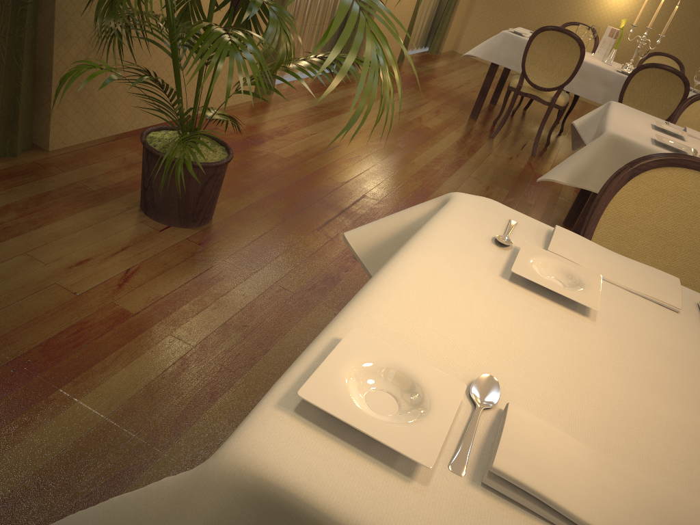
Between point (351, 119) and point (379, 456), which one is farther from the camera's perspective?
point (351, 119)

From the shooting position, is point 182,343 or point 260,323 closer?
point 182,343

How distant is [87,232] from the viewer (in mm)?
2160

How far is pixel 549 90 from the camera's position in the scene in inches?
185

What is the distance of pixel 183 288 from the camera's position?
2049 millimetres

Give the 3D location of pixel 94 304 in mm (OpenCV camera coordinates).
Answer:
(-779, 128, 1850)

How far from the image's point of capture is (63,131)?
261 cm

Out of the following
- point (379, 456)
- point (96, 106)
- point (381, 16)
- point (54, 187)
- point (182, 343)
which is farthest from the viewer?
point (381, 16)

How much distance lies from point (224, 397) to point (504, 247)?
91 centimetres

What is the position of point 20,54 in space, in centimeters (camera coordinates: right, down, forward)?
(-124, -78, 228)

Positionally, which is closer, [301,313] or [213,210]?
[301,313]

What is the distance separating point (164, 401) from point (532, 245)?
1.03 metres

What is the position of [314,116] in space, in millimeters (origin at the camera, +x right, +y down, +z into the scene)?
(-237, -984, 4088)

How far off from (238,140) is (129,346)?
1.82m

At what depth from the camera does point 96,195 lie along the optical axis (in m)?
2.40

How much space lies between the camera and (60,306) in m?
1.80

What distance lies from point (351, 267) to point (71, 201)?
1111 millimetres

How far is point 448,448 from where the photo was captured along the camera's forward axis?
67 centimetres

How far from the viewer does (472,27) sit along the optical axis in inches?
327

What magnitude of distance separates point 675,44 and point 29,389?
26.9 feet

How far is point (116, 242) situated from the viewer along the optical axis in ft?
7.09

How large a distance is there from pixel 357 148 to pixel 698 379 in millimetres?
2998

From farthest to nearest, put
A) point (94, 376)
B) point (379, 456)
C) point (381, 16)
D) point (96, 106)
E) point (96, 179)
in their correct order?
point (381, 16) → point (96, 106) → point (96, 179) → point (94, 376) → point (379, 456)
